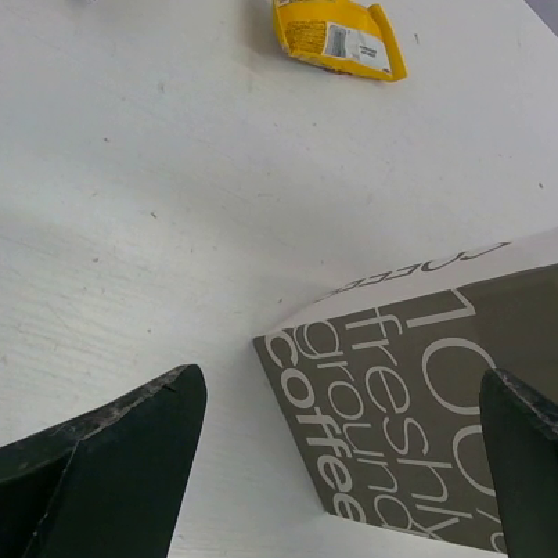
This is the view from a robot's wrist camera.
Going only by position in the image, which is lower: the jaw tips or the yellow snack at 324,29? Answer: the jaw tips
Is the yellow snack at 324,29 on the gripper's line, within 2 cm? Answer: no
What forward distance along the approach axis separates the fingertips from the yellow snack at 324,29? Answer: approx. 30.9 cm
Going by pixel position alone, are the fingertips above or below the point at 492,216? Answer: below
